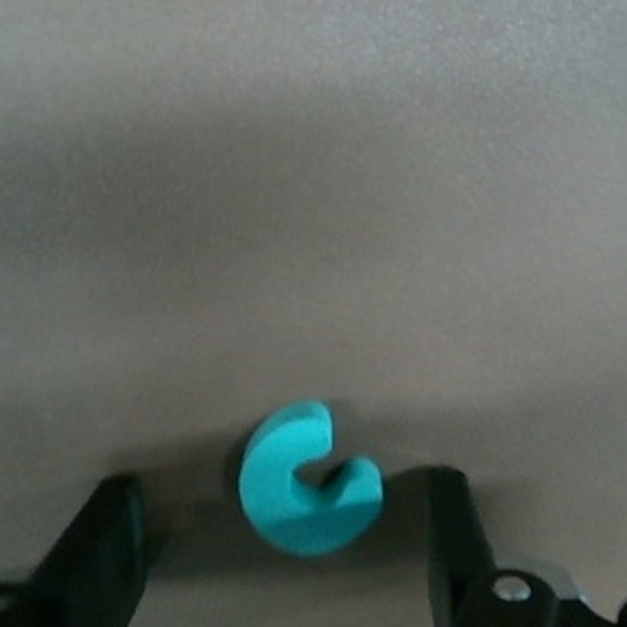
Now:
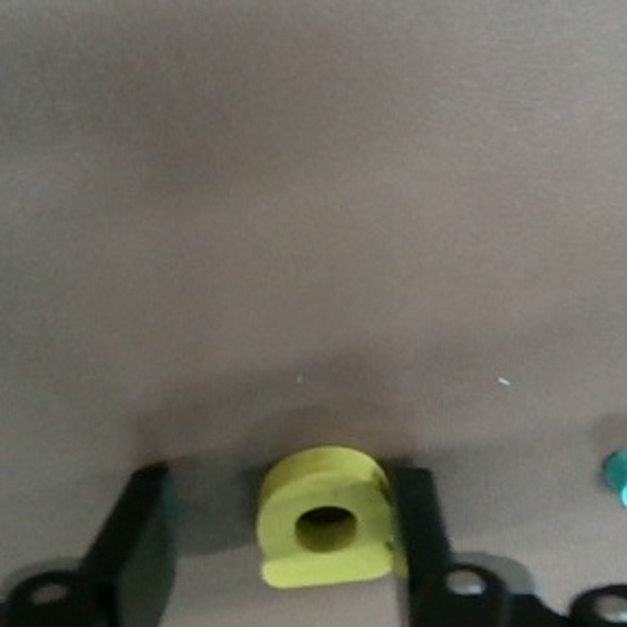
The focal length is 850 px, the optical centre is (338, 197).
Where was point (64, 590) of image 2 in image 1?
on the gripper
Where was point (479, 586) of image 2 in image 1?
on the gripper
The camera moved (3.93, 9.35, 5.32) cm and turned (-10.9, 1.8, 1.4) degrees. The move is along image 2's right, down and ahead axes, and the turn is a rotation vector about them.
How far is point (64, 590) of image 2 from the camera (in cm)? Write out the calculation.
Same point in image 1: it moves with the camera, so can't triangulate
Depth ≈ 11.5 cm
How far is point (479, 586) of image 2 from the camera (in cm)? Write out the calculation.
Same point in image 1: it moves with the camera, so can't triangulate
Depth ≈ 11.4 cm
